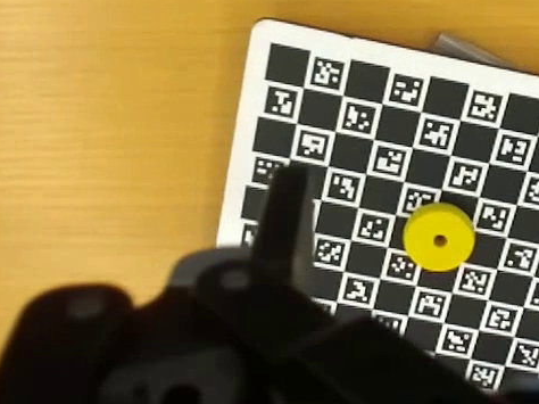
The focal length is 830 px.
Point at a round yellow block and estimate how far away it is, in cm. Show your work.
Position in the image: (437, 231)
Endpoints: (404, 237), (474, 237)
Span in the image = 474 − 404 = 70 px
Actual span ≈ 3.6 cm
Depth = focal length × actual span / span in the image = 830 × 3.6 / 70 = 42.7 cm
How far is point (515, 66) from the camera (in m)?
0.42
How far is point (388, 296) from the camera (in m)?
0.46
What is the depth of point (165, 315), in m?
0.11
